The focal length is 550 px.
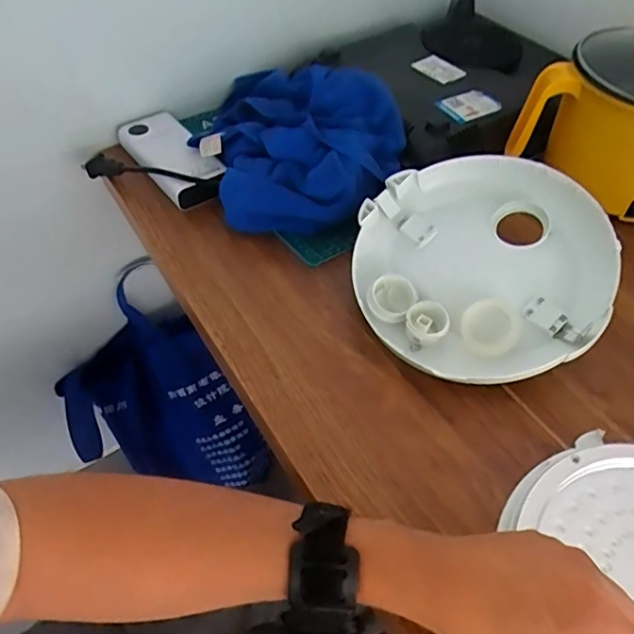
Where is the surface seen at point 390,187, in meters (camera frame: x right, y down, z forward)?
(0.067, -0.119, 0.508)

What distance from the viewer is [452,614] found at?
0.923 feet

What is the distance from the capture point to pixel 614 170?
0.551 m

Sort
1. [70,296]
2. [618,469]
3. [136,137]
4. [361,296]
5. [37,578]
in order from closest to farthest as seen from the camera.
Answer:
1. [37,578]
2. [618,469]
3. [361,296]
4. [136,137]
5. [70,296]

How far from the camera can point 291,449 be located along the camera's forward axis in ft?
1.310

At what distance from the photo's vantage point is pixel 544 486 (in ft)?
1.201

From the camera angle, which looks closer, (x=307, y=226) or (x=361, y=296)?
(x=361, y=296)

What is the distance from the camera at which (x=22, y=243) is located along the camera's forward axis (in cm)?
70.6

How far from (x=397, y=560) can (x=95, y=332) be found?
712 mm

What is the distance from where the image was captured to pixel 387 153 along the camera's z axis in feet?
1.834

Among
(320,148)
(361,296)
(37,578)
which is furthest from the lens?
(320,148)

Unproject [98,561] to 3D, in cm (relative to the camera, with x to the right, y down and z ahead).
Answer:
(-11.3, 12.6, 28.6)

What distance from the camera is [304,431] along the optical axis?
0.409 meters

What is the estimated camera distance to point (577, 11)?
1030 millimetres

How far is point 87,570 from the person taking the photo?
284 mm

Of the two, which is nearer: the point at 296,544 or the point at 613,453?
the point at 296,544

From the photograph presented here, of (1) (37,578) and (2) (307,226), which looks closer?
(1) (37,578)

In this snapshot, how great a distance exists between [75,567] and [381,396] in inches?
9.31

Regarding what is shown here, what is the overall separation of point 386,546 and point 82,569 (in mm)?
158

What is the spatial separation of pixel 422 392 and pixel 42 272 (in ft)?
1.878

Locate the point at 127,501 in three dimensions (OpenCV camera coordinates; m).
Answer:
(-0.105, 0.102, 0.307)

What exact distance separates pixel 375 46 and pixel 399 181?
0.269m

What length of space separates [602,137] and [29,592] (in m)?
0.591
